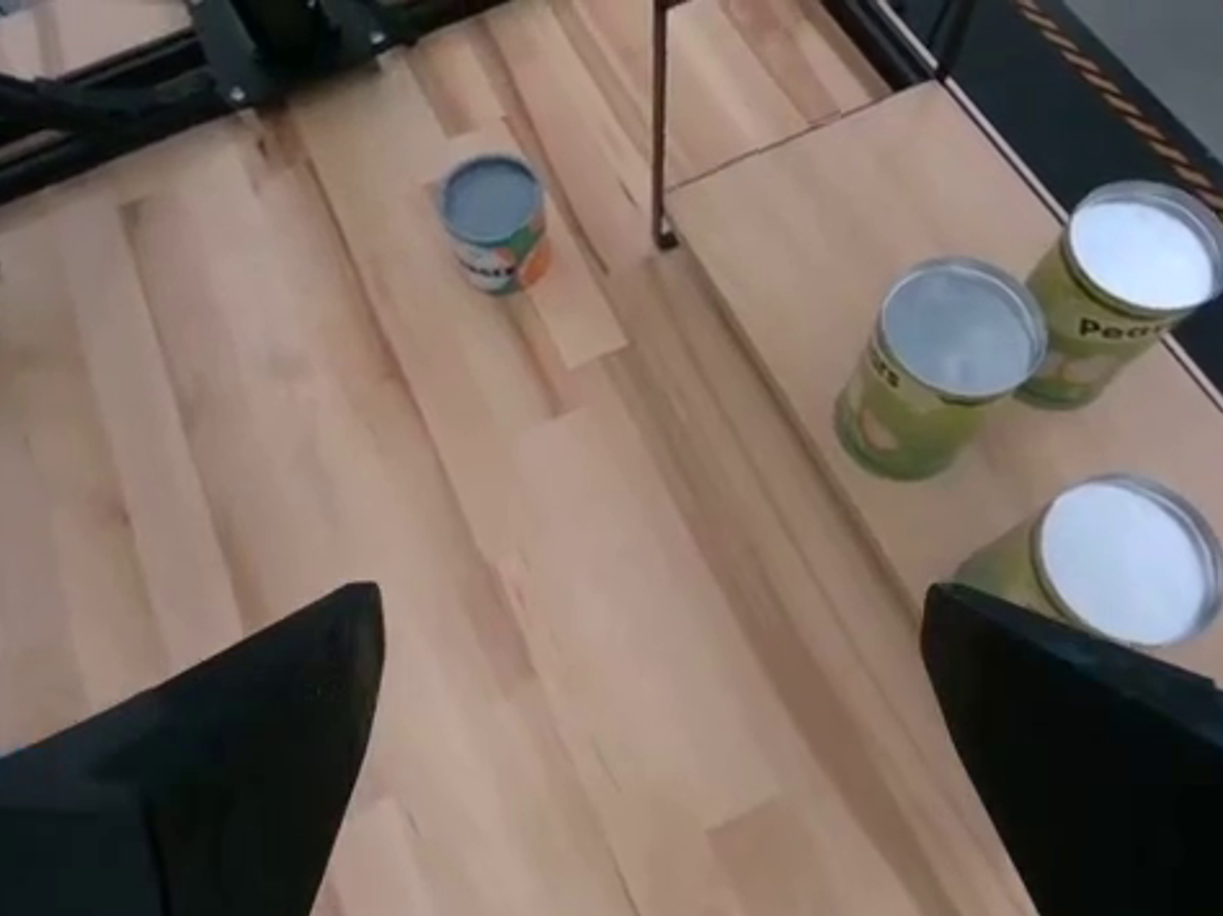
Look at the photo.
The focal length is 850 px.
> I'm curious how long the teal-and-pink can located at (494, 215) is. (Unit: mm)
82 mm
> From the camera, how far is the teal-and-pink can located at (494, 215), in mm?
502 mm
> width of the teal-and-pink can located at (494, 215), in mm?
57 mm
> Let me know the depth of the silver-topped can located at (1105, 563). (Unit: mm)
316 mm
